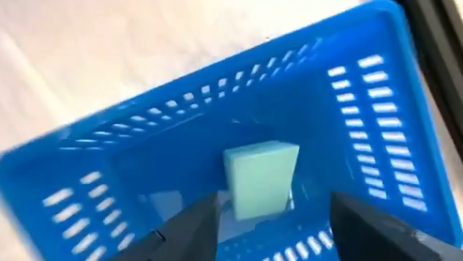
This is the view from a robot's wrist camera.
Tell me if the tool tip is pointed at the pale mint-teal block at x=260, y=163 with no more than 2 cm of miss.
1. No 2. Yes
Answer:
2. Yes
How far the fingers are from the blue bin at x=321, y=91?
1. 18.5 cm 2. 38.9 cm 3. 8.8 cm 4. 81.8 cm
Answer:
3. 8.8 cm
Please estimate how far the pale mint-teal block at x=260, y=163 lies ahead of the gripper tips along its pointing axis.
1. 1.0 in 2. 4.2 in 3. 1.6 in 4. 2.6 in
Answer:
3. 1.6 in
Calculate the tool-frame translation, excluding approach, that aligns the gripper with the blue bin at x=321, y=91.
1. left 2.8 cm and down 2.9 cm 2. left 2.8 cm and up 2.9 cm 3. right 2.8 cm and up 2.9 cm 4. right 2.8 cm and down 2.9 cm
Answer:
3. right 2.8 cm and up 2.9 cm
